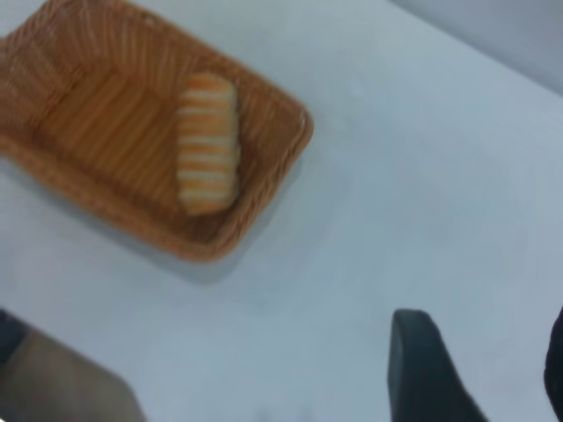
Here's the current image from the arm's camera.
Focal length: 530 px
How much is the distance from the basket at 106,114 to the bread at 208,143 (meters)?
0.140
Can you measure pixel 67,301 to pixel 264,26 (meters)?
0.399
Say the depth of the basket at 106,114. I need it in meters.
0.586
